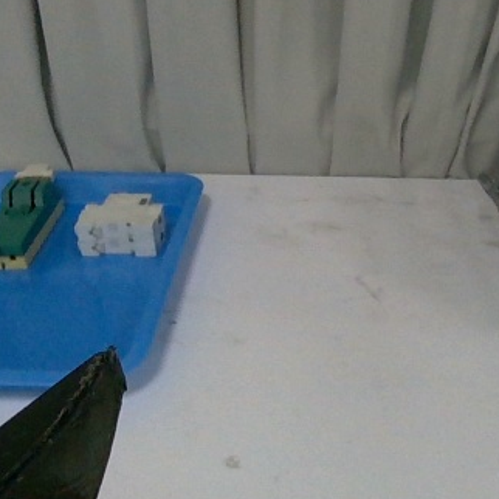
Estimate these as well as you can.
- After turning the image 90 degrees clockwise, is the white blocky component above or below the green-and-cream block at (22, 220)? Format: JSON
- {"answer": "below"}
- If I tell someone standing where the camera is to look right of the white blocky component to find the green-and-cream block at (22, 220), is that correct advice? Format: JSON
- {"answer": "no"}
